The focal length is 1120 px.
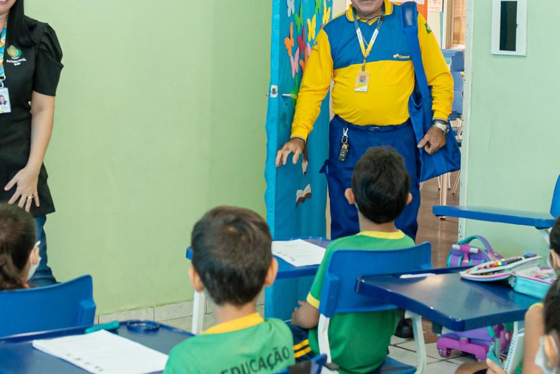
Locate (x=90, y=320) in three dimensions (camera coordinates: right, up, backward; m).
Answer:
(-0.48, -0.34, -2.81)

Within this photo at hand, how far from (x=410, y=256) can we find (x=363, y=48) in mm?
1973

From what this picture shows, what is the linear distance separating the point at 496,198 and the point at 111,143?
1.87 metres

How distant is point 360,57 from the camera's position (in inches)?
201

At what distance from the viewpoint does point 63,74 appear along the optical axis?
5057 mm

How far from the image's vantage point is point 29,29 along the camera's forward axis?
14.1ft

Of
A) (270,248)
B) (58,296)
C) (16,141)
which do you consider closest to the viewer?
(270,248)

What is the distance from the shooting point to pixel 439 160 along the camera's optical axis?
5116mm

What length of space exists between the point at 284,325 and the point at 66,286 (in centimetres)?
70

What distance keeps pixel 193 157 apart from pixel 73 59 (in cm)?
89

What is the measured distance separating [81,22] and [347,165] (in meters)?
1.38

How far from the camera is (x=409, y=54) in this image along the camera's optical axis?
5.08 metres

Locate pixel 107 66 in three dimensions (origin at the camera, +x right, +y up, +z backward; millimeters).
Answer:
(-807, 565, -5215)

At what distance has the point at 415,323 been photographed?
3.42 m

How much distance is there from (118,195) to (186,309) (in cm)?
76

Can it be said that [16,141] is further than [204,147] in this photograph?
No

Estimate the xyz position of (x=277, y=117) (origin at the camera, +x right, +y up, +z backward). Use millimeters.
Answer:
(-13, 334, -5382)

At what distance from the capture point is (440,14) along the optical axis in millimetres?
14748

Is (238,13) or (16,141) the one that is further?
(238,13)

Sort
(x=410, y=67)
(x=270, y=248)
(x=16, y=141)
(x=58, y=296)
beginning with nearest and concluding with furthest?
1. (x=270, y=248)
2. (x=58, y=296)
3. (x=16, y=141)
4. (x=410, y=67)

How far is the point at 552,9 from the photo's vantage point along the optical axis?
17.4 ft

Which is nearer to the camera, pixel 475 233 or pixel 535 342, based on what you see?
pixel 535 342

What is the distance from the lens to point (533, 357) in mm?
2610
